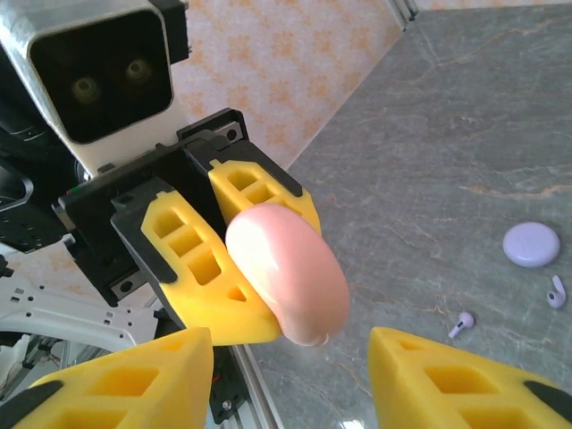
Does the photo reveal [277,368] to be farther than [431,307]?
Yes

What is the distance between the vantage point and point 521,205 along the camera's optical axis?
40.2 centimetres

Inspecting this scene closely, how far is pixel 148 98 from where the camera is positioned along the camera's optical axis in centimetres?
13.0

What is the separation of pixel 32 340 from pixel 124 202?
4.579 feet

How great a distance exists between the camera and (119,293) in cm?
16.1

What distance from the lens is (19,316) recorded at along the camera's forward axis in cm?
41.8

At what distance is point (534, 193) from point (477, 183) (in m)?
0.07

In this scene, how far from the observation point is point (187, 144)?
6.05 inches

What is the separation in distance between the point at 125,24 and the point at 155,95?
2.9 cm

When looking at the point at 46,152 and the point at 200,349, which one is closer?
the point at 200,349

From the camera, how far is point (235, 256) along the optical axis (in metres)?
0.12

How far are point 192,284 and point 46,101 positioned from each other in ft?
0.24

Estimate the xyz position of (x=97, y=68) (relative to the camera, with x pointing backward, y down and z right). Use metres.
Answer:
(-0.109, -0.045, -0.060)

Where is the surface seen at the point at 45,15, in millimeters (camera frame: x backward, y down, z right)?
(-96, -54, -68)

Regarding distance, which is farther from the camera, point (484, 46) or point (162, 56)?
point (484, 46)

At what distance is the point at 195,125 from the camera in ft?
0.57

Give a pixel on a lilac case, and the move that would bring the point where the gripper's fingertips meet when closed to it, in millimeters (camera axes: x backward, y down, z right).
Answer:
[530, 242], offset (-265, -3, 249)

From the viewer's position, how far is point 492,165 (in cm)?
45.2
